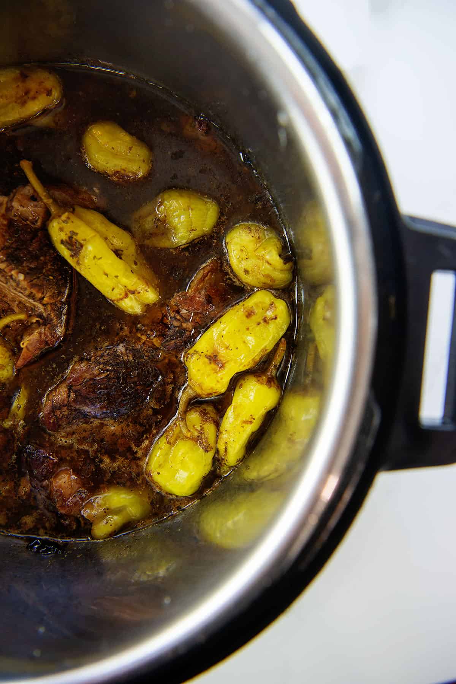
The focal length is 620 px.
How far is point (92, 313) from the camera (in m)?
0.288
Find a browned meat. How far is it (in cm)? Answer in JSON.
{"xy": [102, 387], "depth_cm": 28.3}
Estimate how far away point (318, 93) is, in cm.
20.3
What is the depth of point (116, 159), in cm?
27.6
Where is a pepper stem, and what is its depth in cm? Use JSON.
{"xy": [40, 188], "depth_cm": 27.2}
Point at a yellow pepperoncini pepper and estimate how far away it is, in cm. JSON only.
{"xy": [98, 252], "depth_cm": 26.7}
